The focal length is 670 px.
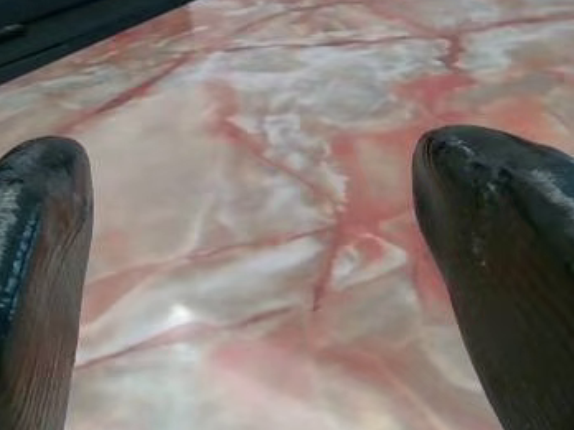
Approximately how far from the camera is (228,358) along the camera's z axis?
0.834 ft

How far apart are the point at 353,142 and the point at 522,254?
341 millimetres

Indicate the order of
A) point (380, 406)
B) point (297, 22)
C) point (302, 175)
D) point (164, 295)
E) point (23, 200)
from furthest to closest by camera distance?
point (297, 22) > point (302, 175) > point (164, 295) > point (380, 406) > point (23, 200)

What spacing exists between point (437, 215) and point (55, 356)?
0.053 m

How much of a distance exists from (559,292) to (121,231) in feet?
0.964

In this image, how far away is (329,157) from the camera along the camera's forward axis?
15.61 inches

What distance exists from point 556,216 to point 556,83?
0.440m

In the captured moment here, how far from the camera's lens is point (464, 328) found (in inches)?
3.56

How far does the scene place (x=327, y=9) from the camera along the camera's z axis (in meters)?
0.740

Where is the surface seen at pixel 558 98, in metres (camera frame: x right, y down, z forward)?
(0.171, -0.075, 0.450)

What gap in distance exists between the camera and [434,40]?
581 millimetres

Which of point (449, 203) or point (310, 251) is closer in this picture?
point (449, 203)

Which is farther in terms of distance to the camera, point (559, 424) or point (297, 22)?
point (297, 22)

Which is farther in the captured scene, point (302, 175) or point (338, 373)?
point (302, 175)

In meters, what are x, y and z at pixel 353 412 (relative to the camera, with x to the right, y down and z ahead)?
(0.022, 0.066, 0.227)

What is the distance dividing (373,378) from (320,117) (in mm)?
242

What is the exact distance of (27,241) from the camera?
0.209ft

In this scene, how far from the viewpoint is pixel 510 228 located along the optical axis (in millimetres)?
75

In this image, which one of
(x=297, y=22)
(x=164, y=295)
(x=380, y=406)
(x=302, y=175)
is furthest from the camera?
(x=297, y=22)

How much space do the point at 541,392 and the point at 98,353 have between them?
8.48 inches

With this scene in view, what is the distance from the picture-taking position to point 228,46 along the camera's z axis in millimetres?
634

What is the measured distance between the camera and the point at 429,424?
0.222m

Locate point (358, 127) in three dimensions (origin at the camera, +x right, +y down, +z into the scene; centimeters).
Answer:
(4.4, -5.5, 43.1)
